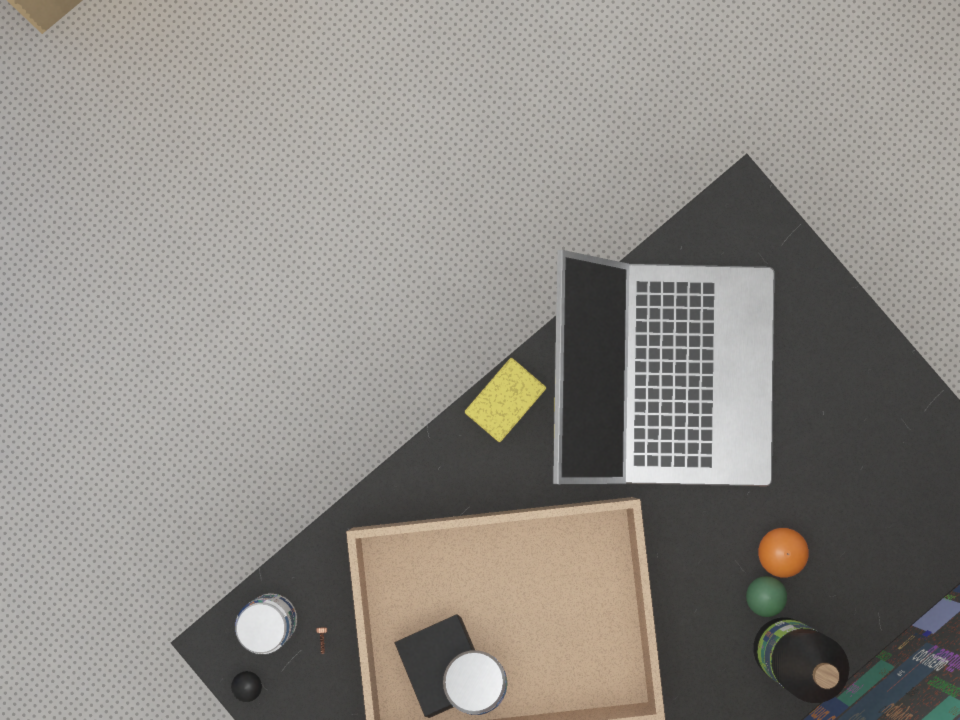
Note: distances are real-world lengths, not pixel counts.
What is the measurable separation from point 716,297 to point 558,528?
1.306 ft

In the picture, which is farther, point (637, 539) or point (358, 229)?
point (358, 229)

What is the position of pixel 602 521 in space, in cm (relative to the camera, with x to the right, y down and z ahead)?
(17.4, 22.9, 254.0)

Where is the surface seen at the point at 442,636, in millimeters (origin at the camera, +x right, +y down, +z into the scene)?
(-52, 381, 2467)

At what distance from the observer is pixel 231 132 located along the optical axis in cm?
323.0

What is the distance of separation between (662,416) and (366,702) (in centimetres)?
57.5

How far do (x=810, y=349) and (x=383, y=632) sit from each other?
0.729 metres

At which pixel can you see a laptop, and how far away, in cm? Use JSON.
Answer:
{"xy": [663, 373], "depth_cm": 254.2}

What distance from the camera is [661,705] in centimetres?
241.1

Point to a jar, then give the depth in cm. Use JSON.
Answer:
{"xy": [266, 623], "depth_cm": 240.8}

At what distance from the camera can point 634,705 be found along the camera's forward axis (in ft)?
8.237

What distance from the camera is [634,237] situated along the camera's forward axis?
322.1 cm

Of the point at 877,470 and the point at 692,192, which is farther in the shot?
the point at 692,192

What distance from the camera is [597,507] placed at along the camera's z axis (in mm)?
2425

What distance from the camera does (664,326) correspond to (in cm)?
254.4

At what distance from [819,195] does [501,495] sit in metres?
1.020

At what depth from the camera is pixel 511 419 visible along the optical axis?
2518 mm

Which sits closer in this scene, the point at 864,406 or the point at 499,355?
the point at 864,406

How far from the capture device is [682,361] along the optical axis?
2.543m
